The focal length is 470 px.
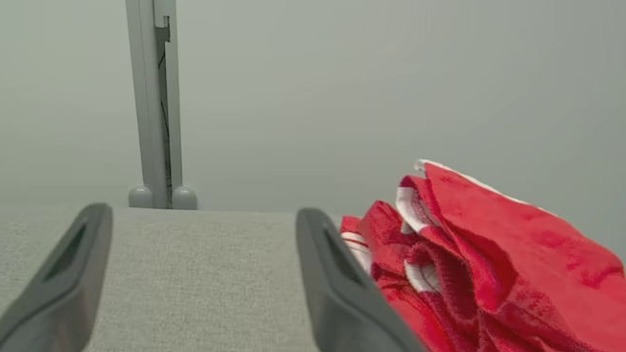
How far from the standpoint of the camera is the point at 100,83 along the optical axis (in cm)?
64.3

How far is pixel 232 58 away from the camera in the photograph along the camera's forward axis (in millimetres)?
647

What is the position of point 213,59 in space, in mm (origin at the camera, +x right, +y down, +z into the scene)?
(-137, -161, 646)

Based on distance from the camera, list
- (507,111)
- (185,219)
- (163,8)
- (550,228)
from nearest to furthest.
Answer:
(550,228)
(185,219)
(163,8)
(507,111)

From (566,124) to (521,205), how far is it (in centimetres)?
42.6

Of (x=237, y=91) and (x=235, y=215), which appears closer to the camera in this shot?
(x=235, y=215)

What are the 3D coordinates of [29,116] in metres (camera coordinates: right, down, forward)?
(-0.427, -0.094, 0.652)

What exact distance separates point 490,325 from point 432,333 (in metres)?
0.038

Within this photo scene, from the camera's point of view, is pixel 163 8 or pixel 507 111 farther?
pixel 507 111

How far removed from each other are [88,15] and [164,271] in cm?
43.7

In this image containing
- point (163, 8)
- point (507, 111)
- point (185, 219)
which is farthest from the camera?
point (507, 111)

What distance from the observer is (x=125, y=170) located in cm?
70.1

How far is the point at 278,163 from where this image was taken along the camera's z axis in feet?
2.359

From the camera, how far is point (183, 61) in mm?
644

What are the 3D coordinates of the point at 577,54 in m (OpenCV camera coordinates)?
(0.331, -0.155, 0.684)

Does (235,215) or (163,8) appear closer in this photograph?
(235,215)

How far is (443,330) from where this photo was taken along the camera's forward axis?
0.283m

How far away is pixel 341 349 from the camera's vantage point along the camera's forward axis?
0.278ft

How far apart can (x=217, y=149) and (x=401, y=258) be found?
43.5 cm

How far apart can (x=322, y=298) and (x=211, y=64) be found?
604 mm

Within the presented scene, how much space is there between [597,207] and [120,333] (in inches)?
28.92

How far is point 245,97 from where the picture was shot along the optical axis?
0.672 m

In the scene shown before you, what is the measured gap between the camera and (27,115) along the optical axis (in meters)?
0.652
